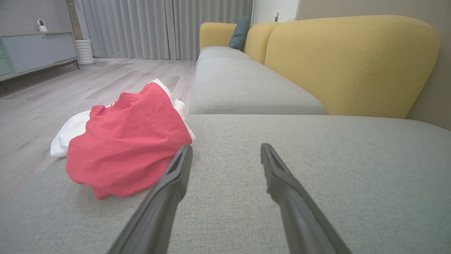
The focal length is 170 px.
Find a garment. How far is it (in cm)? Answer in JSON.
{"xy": [121, 153], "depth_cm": 21.9}
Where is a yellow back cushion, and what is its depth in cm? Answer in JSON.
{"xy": [359, 59], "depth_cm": 60.1}
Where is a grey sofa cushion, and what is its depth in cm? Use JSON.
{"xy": [240, 87], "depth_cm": 73.3}
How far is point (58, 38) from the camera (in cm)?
201.8
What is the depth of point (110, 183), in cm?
20.7
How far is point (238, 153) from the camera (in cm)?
31.2
